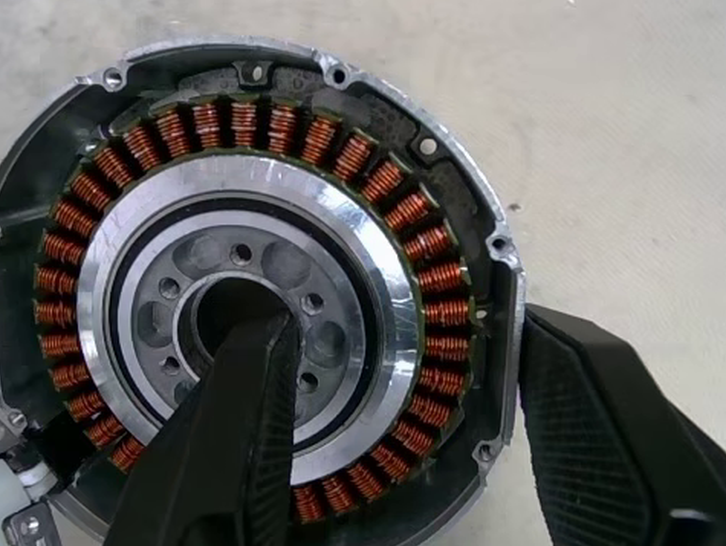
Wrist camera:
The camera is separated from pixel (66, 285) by 10.1cm.
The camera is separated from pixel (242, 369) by 7.9cm.
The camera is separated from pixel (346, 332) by 9.8cm.
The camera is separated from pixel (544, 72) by 10.9cm.
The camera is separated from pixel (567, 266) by 11.5cm.
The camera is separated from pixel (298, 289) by 9.9cm.
